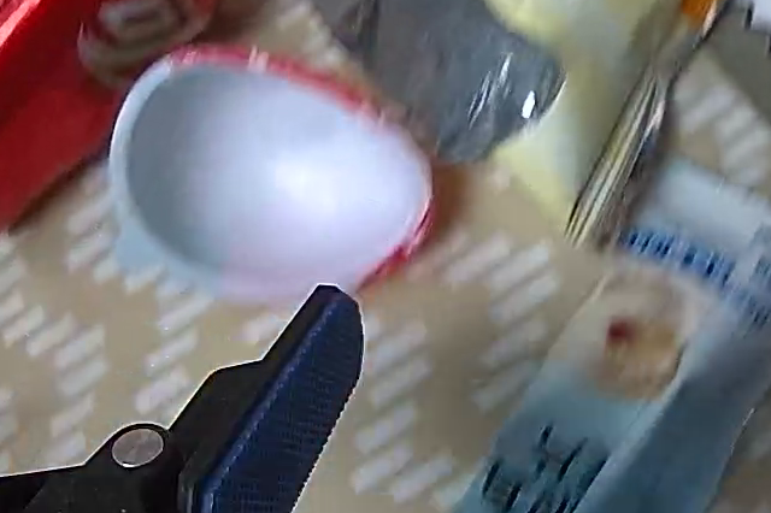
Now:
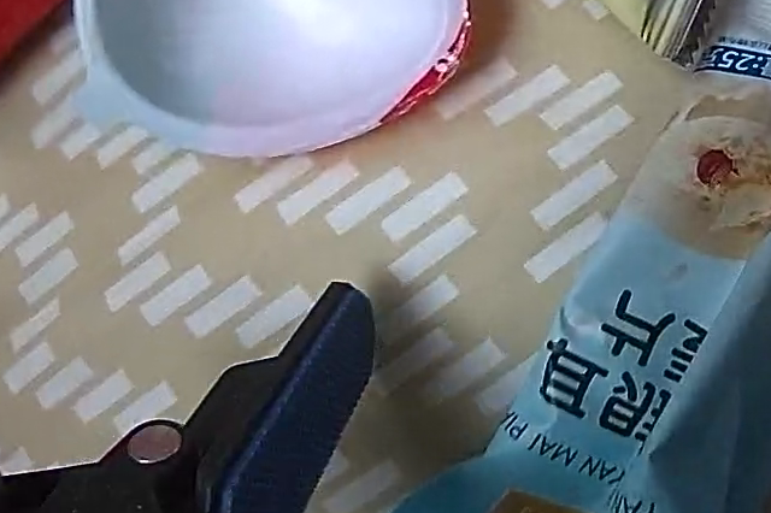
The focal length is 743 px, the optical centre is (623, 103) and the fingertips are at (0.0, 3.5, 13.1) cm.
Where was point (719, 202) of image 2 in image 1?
[625, 359]
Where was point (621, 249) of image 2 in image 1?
[545, 393]
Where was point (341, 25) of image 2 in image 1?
[328, 202]
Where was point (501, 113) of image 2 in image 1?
[456, 276]
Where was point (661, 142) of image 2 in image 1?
[581, 311]
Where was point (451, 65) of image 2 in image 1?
[416, 243]
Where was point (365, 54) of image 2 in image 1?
[348, 226]
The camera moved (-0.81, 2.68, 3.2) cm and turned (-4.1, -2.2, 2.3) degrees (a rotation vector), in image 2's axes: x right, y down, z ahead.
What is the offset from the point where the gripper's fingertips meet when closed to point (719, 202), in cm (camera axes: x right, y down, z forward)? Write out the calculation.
Same point in image 1: (625, 359)
Lens distortion: too large to triangulate
Depth by eye ≈ 11.2 cm
Right of the camera = (x - centre x) · depth / focal length = (719 - 623) · 11.2 / 743 = 1.4 cm
Down from the camera = (y - centre y) · depth / focal length = (202 - 103) · 11.2 / 743 = 1.5 cm
Offset = (right, down, depth) - fingertips = (1.4, 1.5, 11.2) - (0.0, 3.5, 13.1) = (1.4, -2.0, -1.9) cm
Is that point where the fingertips would close? no
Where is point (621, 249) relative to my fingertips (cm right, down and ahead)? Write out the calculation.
Same point in image 1: (545, 393)
Lens distortion: too large to triangulate
Depth by eye ≈ 11.2 cm
Right of the camera = (x - centre x) · depth / focal length = (621 - 623) · 11.2 / 743 = 0.0 cm
Down from the camera = (y - centre y) · depth / focal length = (249 - 103) · 11.2 / 743 = 2.2 cm
Offset = (right, down, depth) - fingertips = (0.0, 2.2, 11.2) - (0.0, 3.5, 13.1) = (0.0, -1.3, -1.9) cm
Is that point where the fingertips would close? maybe
